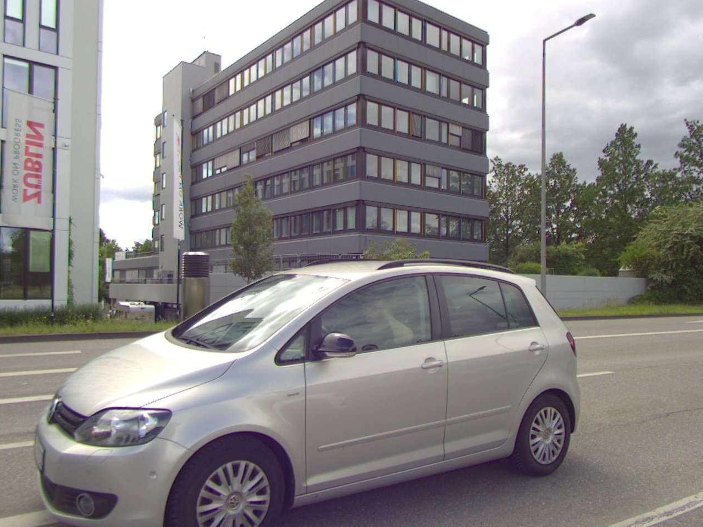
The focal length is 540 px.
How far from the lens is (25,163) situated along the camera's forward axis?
651 inches

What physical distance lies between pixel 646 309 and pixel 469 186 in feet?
73.7

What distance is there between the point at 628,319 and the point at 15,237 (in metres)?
27.7

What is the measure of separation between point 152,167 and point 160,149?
5.46 metres

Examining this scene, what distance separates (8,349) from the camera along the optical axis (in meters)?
8.66

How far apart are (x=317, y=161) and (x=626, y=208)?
36653mm

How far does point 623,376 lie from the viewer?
8.37 metres

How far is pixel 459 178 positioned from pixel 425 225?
4221mm

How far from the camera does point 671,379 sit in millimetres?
8480

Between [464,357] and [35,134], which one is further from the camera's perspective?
[35,134]

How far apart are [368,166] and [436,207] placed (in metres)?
5.97

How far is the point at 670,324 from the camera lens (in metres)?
17.6

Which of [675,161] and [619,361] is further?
[675,161]

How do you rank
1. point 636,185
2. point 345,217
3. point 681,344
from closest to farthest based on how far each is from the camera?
point 681,344
point 345,217
point 636,185

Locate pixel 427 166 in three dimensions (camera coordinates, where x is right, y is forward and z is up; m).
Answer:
(5.41, 40.05, 6.74)

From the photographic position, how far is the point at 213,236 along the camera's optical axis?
51808 mm

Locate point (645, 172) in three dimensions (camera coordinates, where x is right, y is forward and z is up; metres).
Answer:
(28.51, 55.82, 8.48)

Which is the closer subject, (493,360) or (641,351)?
(493,360)

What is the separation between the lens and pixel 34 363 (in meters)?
7.44

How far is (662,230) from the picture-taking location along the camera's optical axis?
33250 mm

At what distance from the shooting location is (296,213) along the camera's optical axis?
145ft

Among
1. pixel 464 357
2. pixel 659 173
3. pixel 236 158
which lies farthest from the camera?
pixel 659 173

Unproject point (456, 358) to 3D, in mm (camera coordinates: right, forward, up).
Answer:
(694, 3703, -608)
